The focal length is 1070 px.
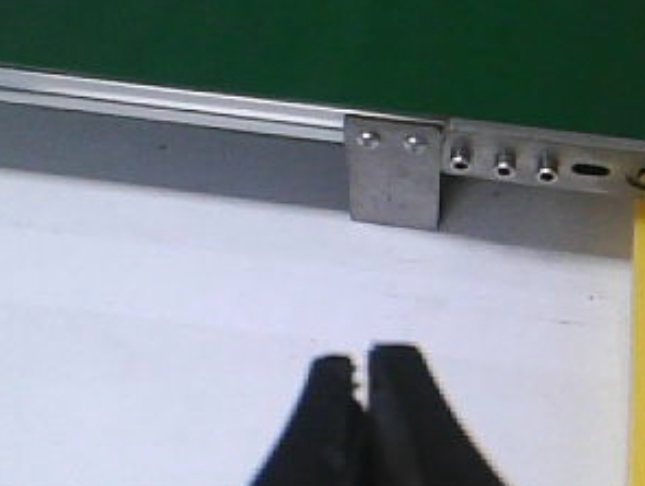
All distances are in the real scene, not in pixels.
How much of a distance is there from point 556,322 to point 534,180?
0.06 metres

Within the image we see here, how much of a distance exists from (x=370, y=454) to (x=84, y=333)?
12.33 inches

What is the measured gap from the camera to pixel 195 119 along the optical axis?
36.2 cm

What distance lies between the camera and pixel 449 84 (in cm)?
34.8

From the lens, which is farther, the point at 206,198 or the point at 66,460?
the point at 206,198

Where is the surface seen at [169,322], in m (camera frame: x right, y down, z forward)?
(-0.055, 0.028, 0.393)

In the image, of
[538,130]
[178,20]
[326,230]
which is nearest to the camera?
[538,130]

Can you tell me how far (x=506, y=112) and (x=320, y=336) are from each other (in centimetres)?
10.6

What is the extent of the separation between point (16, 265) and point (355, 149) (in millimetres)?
139

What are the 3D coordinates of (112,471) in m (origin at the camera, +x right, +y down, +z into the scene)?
(-0.069, 0.075, 0.370)

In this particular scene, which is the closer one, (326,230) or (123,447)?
(123,447)

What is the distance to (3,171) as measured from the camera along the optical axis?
0.43m

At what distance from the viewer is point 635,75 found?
1.132ft

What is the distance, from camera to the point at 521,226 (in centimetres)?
40.2

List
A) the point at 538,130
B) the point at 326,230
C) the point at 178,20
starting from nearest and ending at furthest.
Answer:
1. the point at 538,130
2. the point at 178,20
3. the point at 326,230

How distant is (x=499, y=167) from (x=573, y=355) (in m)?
0.08

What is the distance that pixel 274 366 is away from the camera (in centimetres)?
38.3

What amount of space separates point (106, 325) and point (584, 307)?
17.1 centimetres

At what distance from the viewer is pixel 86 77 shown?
0.36 metres

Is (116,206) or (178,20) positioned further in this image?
(116,206)

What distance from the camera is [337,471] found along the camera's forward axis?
0.09 metres

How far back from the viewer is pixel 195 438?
1.223ft

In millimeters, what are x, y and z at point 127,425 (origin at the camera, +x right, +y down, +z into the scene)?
(-66, 61, 376)
